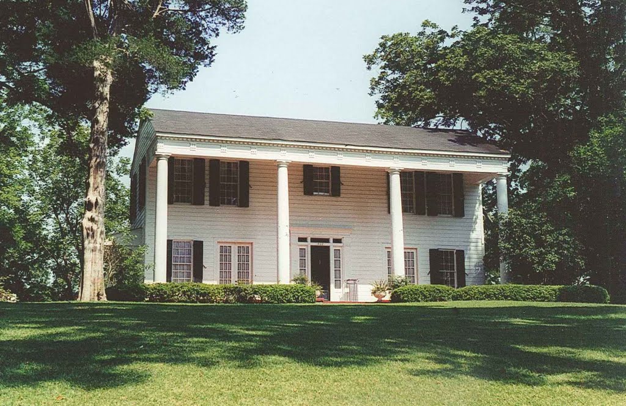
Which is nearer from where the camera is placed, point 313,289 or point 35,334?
point 35,334

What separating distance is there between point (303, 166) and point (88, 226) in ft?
28.4

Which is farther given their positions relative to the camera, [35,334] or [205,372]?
[35,334]

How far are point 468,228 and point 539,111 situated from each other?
21.6ft

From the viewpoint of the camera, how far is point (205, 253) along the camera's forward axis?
25.4m

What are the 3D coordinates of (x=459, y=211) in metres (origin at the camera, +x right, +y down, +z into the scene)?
(5.86, 0.34, 28.38)

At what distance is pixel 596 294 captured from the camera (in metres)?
24.6

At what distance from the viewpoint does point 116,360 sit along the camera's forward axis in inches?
330

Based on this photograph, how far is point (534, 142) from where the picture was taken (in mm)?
31938

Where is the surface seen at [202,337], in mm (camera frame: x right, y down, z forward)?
(-1571, 1904, 10031)

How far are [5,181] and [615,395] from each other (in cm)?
3054

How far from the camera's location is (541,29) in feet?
115

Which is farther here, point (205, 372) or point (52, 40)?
point (52, 40)

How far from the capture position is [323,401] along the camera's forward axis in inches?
293

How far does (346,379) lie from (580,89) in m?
25.6

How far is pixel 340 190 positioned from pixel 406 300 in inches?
218

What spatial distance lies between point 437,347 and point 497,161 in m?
18.9

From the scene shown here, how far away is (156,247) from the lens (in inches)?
900

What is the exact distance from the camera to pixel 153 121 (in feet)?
81.7

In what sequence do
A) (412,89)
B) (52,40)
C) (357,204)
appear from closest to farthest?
(52,40), (357,204), (412,89)

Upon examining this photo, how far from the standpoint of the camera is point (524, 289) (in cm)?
2514

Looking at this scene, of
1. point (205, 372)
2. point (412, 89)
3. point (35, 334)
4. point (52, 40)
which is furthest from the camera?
point (412, 89)

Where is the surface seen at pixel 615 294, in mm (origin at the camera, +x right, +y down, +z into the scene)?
(11287, 3401, 26453)
